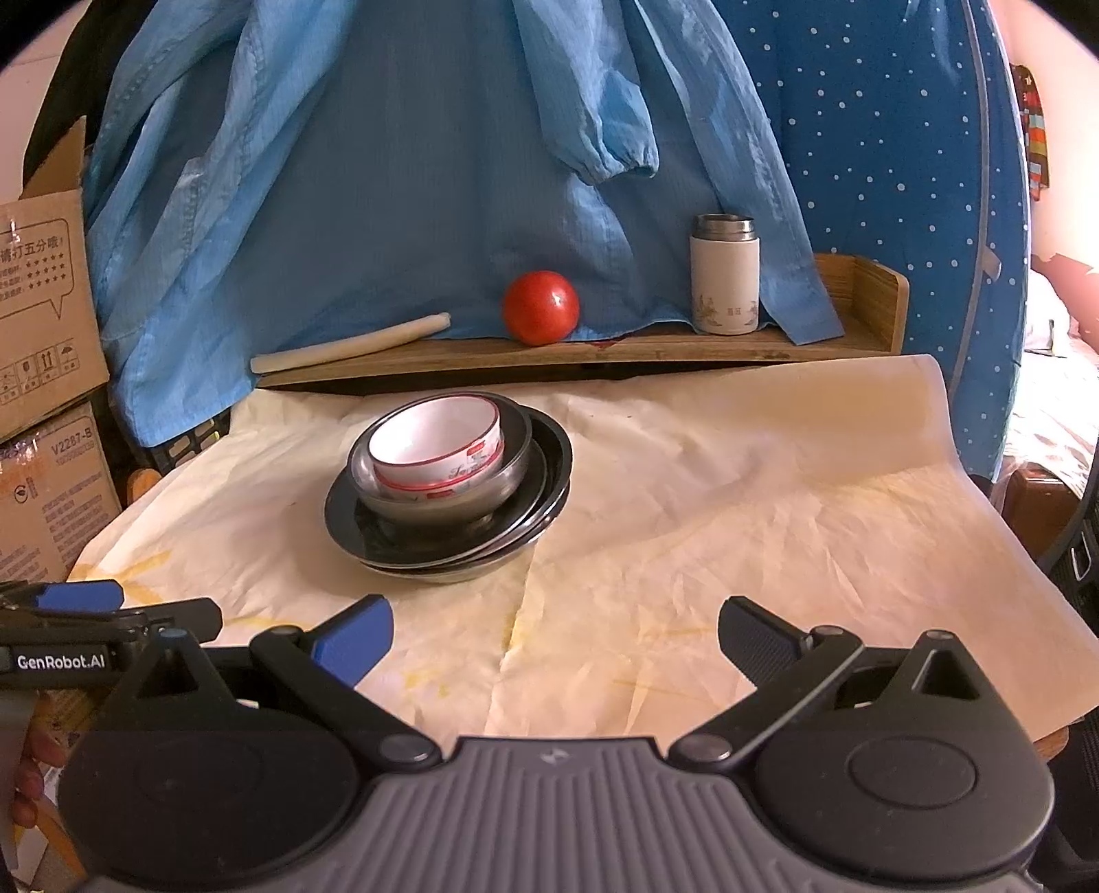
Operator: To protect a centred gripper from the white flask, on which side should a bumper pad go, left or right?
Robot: Right
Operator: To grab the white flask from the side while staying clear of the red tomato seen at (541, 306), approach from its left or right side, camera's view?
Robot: Right
